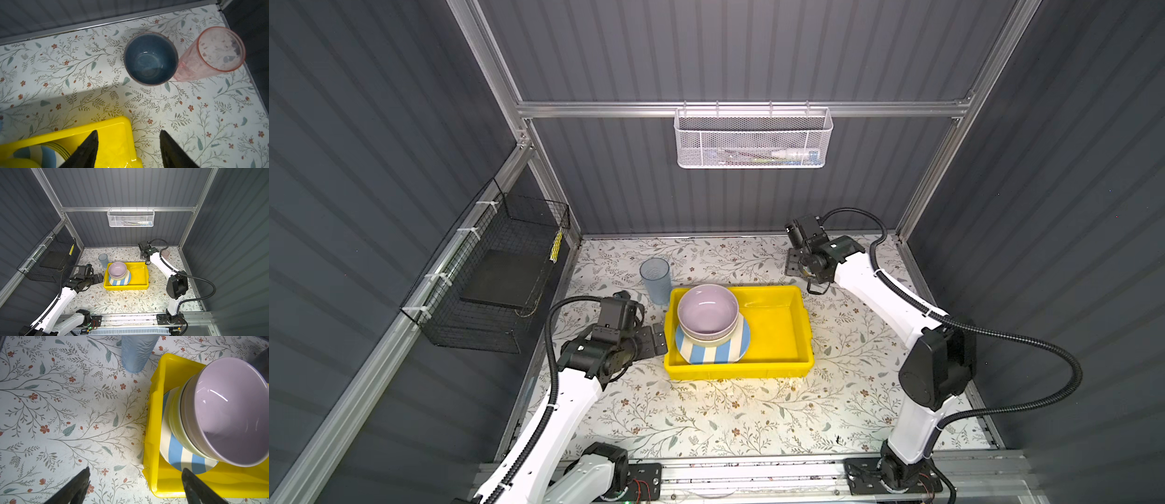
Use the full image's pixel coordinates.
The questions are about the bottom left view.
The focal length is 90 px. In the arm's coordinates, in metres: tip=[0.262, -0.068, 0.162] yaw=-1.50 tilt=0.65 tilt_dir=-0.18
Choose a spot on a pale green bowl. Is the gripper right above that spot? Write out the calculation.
Pale green bowl: pixel (177, 426)
Going straight down, the gripper lands at: (122, 451)
Error right in the picture ~ 0.083 m
Error up in the picture ~ 0.051 m
Picture right, in the arm's axes = (cos(yaw), sin(yaw)) = (cos(-1.50), sin(-1.50)) = (0.071, -0.997)
Picture up, in the arm's axes = (-sin(yaw), cos(yaw)) = (0.997, 0.071)
Move = error right * picture right + error up * picture up = 0.083 * (0.071, -0.997) + 0.051 * (0.997, 0.071) = (0.057, -0.079) m
Target = tip + move = (0.262, -0.068) + (0.057, -0.079) = (0.319, -0.147) m
Length of the move = sqrt(0.057**2 + (-0.079)**2) = 0.097 m
Lined up (within 0.02 m)? 0.097 >= 0.02, so no
